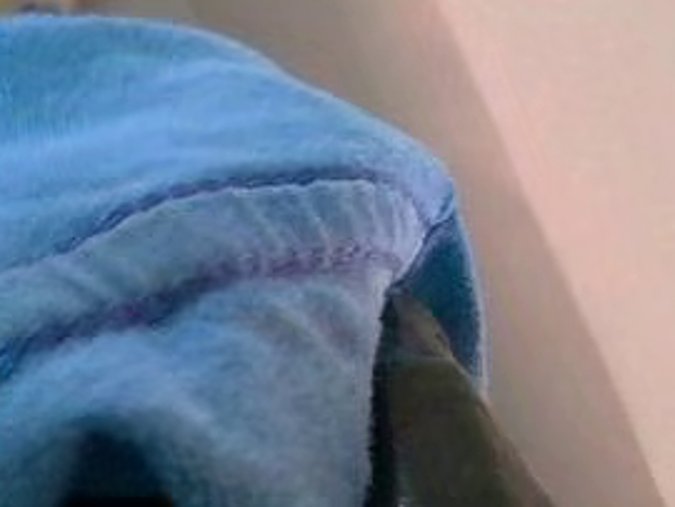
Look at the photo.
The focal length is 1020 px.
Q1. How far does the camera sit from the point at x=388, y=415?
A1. Somewhere near 0.068 metres.

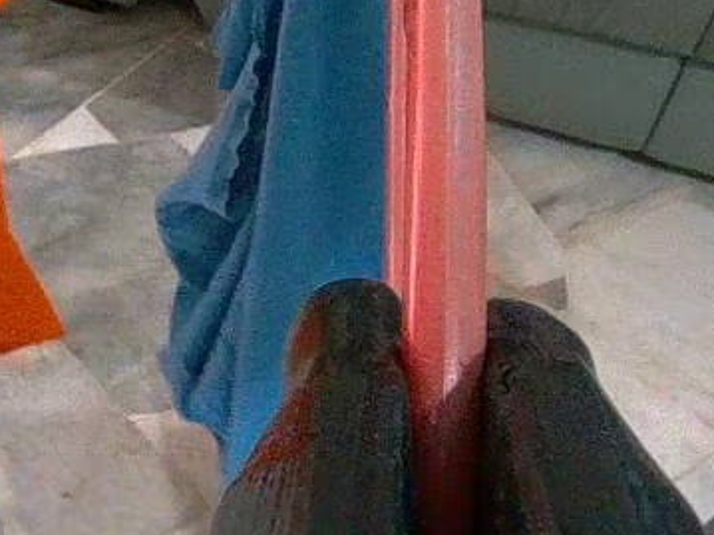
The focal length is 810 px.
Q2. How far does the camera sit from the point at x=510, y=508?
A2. Somewhere near 0.063 metres.

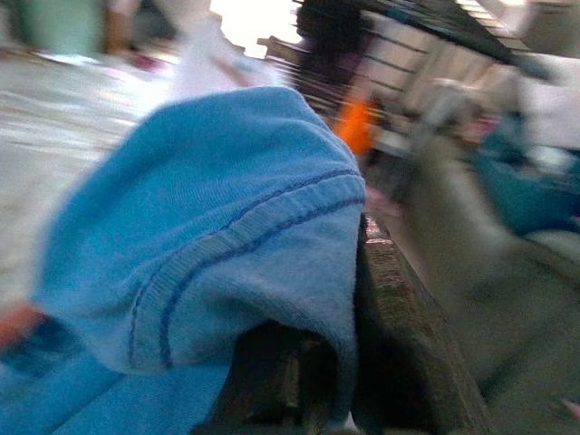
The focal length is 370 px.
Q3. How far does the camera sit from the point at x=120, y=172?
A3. Somewhere near 0.089 metres.

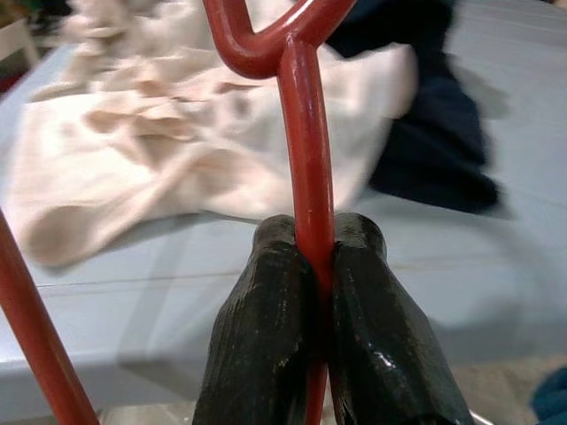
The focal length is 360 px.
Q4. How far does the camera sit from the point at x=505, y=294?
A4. Somewhere near 0.143 metres.

